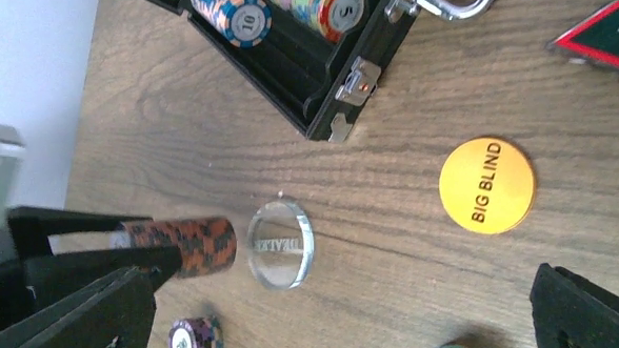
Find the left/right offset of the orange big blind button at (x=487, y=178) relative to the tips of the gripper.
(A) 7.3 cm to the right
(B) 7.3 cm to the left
A
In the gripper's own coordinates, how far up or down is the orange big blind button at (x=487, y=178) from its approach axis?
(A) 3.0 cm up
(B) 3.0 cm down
B
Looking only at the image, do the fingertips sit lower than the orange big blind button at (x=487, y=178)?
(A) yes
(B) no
A
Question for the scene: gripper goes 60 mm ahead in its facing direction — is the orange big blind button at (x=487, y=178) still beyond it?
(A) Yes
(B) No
A
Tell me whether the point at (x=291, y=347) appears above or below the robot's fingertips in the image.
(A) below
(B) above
A
